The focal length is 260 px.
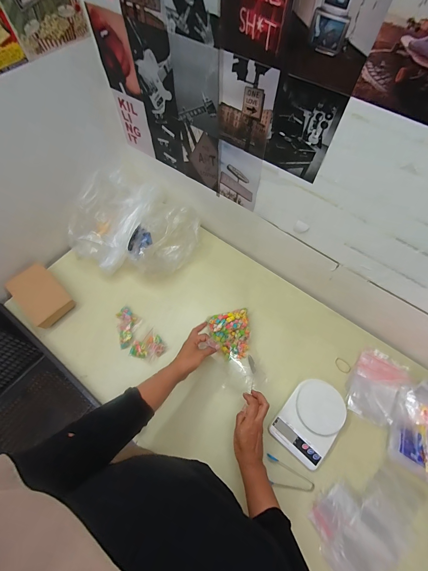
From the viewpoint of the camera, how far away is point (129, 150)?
0.816 metres

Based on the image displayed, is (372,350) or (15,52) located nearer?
(15,52)

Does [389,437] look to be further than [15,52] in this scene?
Yes

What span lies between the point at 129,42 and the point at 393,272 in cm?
75.5

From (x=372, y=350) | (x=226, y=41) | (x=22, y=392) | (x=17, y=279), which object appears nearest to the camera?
(x=226, y=41)

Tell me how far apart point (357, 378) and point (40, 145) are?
3.457 feet

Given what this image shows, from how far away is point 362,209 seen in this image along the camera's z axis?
19.38 inches

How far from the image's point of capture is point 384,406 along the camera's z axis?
63.9 cm

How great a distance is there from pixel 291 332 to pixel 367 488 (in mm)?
385

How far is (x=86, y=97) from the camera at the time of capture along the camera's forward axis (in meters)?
0.677

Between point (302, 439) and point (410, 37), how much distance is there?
72.1cm

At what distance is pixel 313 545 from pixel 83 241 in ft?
3.127

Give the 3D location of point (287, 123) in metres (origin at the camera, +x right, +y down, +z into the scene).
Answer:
(0.132, -0.291, 0.459)

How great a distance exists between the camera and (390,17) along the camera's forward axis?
0.292 m

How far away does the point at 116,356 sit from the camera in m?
0.712

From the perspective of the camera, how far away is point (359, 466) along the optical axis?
589mm

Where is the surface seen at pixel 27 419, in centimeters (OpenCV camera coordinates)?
(-65.0, 46.6, 89.1)

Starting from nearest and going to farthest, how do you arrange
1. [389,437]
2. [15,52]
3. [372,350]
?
1. [15,52]
2. [389,437]
3. [372,350]

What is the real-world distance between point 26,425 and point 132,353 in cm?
54.5

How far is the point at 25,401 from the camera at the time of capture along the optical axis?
0.911 m

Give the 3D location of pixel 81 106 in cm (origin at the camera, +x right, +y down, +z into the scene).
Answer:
(-35.6, -48.0, 68.6)

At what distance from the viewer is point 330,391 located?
0.635 meters

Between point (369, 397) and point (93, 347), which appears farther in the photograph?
point (93, 347)
